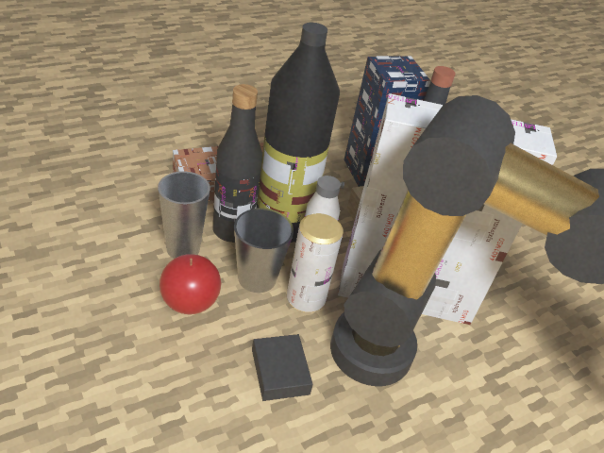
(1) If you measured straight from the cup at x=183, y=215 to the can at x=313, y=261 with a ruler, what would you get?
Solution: Approximately 0.177m.
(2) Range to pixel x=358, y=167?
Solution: Approximately 1.019m.
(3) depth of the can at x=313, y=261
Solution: Approximately 0.747m.
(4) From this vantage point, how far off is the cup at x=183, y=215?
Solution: Approximately 0.785m.
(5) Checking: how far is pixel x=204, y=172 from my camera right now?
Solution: Approximately 0.932m.
